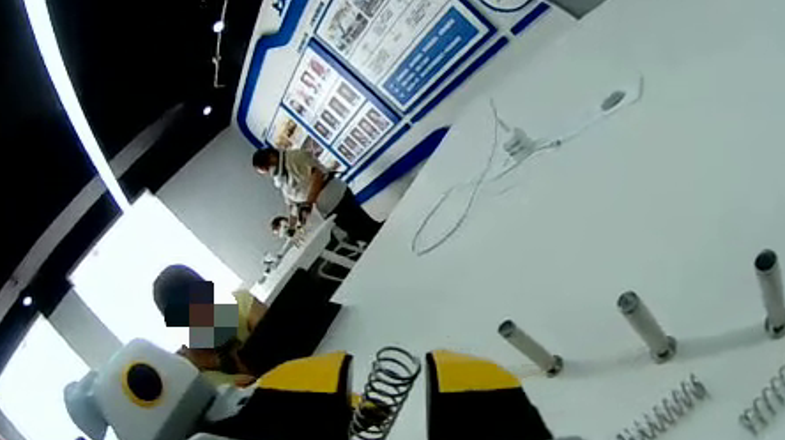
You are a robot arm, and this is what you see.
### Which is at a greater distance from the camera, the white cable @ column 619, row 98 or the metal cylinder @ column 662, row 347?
white cable

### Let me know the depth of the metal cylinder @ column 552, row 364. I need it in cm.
21.3

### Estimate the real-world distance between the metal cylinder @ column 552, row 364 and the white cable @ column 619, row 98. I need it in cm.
35.9

